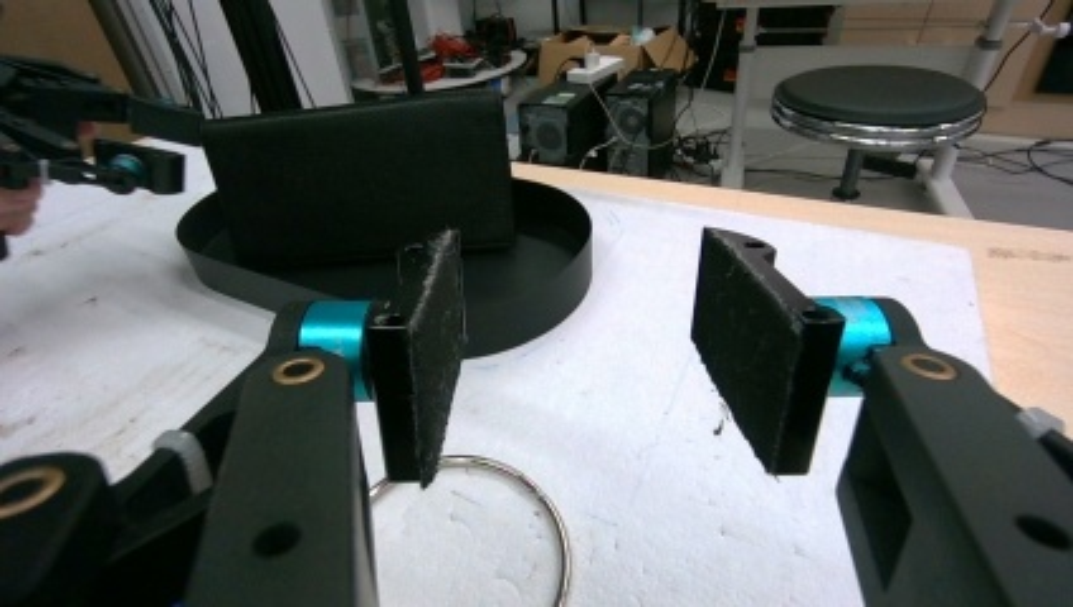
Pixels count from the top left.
The real-world width of the black wallet at (x=347, y=180) is close to 3.8 inches.
